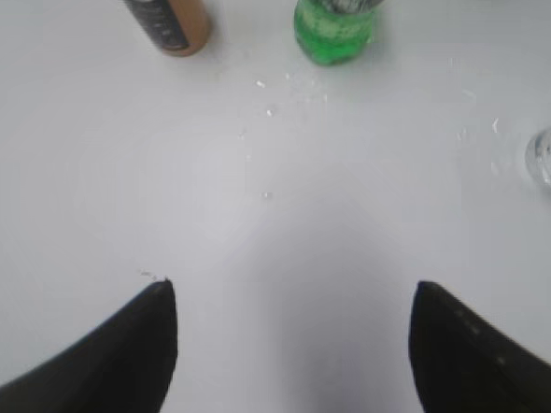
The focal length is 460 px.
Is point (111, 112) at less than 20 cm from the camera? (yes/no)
No.

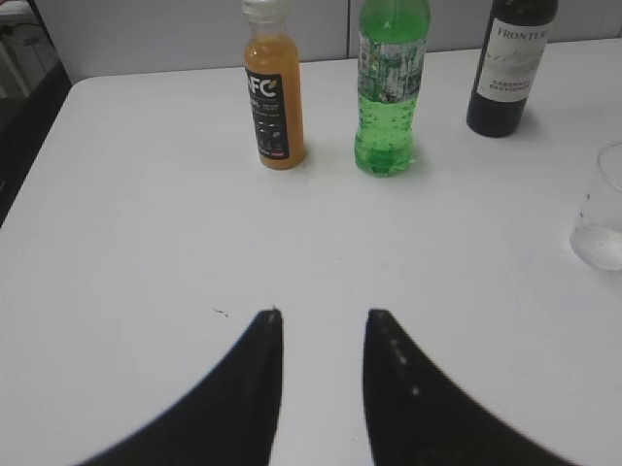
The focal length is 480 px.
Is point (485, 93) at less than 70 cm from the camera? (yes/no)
Yes.

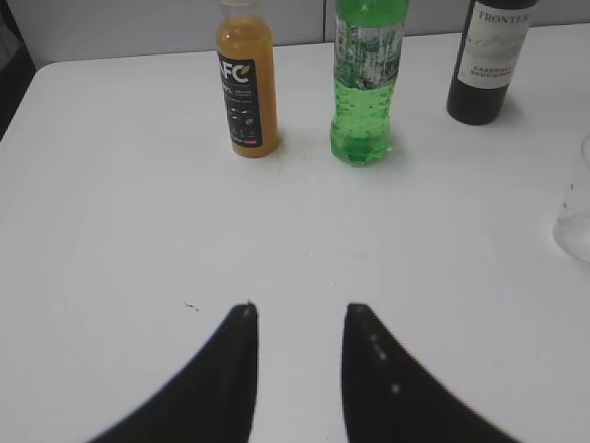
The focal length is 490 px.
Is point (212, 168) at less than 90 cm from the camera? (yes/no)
Yes.

